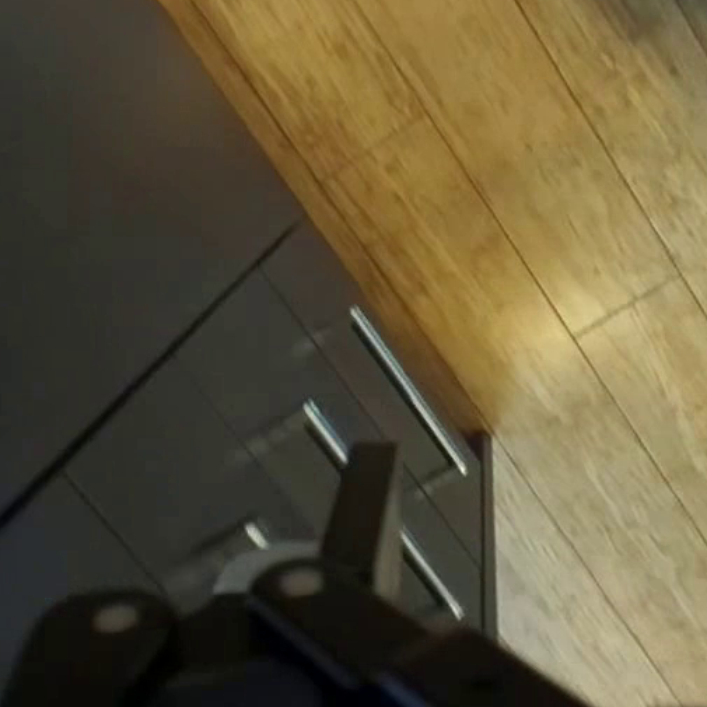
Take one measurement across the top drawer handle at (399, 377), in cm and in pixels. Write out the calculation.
True span: about 17.2 cm
Edges: (350, 309), (468, 471)
Span in pixels = sqrt((468 - 350)^2 + (471 - 309)^2) = 200 px
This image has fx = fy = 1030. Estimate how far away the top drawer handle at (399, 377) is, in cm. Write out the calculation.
Distance = focal length * true span / span in pixels = 1030 * 17.2 / 200 = 88.6 cm
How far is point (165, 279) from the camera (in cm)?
60.6
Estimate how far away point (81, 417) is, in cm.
44.1
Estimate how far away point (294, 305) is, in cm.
80.0
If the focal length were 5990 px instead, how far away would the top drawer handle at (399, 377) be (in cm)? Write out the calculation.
Distance = focal length * true span / span in pixels = 5990 * 17.2 / 200 = 515.1 cm
